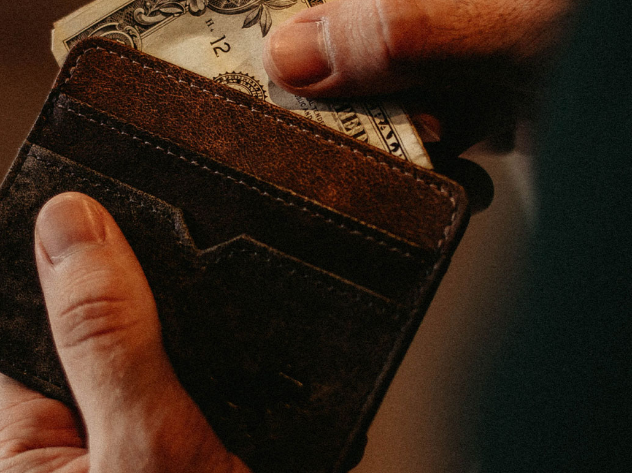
Of the leather wallet at (221, 256) and the point at (100, 16), which one is farther from the camera?
(a) the leather wallet at (221, 256) (b) the point at (100, 16)
Answer: (b)
i need the depth for the dollar bill at (239, 18)
(a) 3.4in (b) 7.0in (c) 10.0in (d) 4.9in
Answer: (b)
Now find how far the leather wallet at (221, 256) is from the dollar bill at (239, 18).
(a) 0.6in (b) 2.7in (c) 5.6in (d) 1.3in
Answer: (b)
Could you work out the distance between the point at (71, 172) and the point at (100, 16)?
(a) 1.0in (b) 1.9in
Answer: (b)
The point at (100, 165) — depth?
(a) 1.2in (b) 2.1in (c) 6.2in (d) 3.6in
Answer: (c)
Depth to the point at (71, 172), please.
(a) 10.2in (b) 6.2in
Answer: (b)
What's the range from the camera to the point at (176, 86)?
(a) 3.3in (b) 6.2in
Answer: (b)
